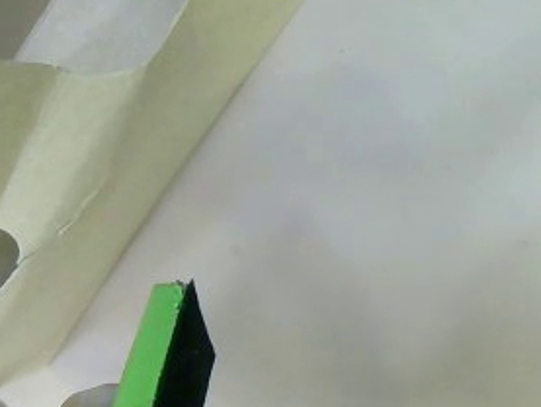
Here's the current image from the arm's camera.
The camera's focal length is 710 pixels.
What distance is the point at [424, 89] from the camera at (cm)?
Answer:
23.3 cm or so.
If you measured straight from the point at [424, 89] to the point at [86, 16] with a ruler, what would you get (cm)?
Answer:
They're about 13.5 cm apart.
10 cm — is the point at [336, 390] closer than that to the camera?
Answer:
No
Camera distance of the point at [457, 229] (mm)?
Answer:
It's 233 mm away.
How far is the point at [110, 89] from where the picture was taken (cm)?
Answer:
Roughly 17.7 cm from the viewpoint.
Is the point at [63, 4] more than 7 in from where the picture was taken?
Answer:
Yes
